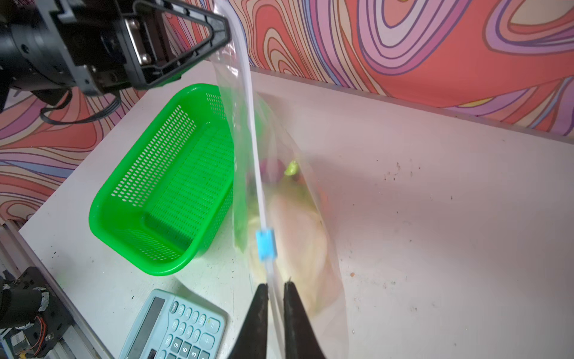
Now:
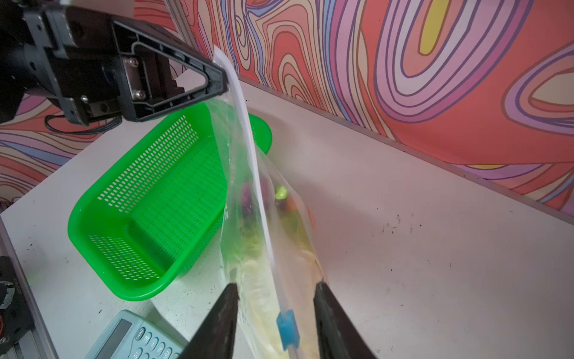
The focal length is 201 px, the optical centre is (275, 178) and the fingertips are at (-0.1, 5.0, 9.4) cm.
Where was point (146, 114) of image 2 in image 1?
[155, 78]
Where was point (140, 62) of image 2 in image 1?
[141, 24]
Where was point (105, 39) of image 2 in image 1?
[106, 0]
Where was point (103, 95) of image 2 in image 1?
[109, 64]
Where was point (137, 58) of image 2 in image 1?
[139, 19]
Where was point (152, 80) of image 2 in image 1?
[154, 44]
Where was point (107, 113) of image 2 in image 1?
[116, 84]
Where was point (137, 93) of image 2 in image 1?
[143, 57]
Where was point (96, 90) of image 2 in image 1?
[102, 60]
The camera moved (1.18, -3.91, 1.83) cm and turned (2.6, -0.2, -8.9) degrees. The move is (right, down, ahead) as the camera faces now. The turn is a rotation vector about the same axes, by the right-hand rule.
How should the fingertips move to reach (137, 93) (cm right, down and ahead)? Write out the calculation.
In image 1: (143, 57)
Lens distortion: small, but non-square pixels can throw off triangulation
Estimated depth ≈ 15.6 cm
Right of the camera ≈ -10.7 cm
Down from the camera ≈ -6.2 cm
Offset = (right, down, depth) − fingertips = (-10.7, -6.2, 15.6) − (-0.1, 5.0, 9.4) = (-10.6, -11.2, 6.2) cm
Between the fingers? no
